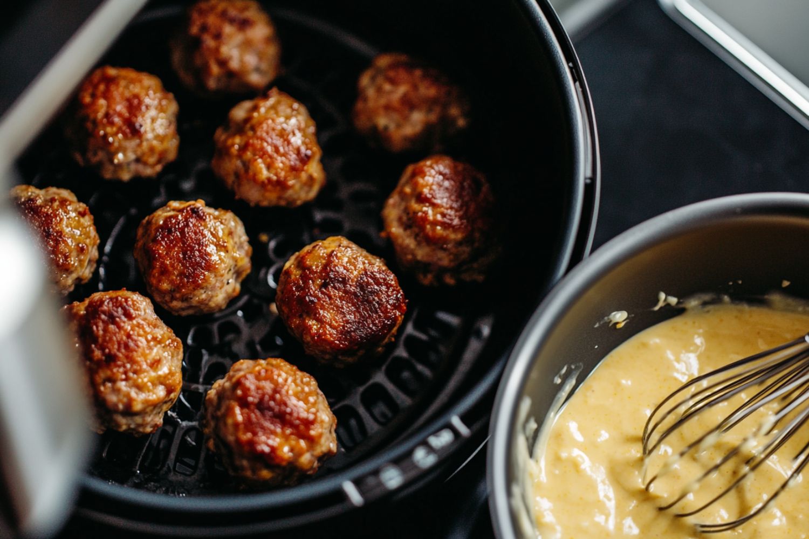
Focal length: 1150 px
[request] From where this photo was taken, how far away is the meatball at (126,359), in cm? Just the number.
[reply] 34.3
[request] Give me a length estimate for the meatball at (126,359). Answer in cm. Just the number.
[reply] 4.4
